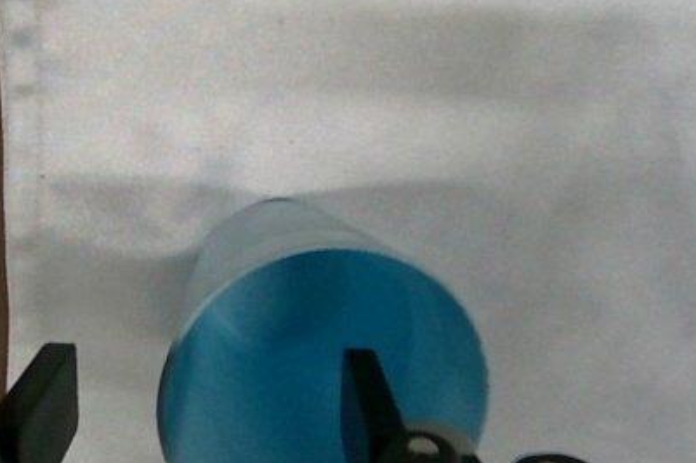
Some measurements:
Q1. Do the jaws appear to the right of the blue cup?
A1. No.

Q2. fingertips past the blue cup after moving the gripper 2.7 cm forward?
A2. No.

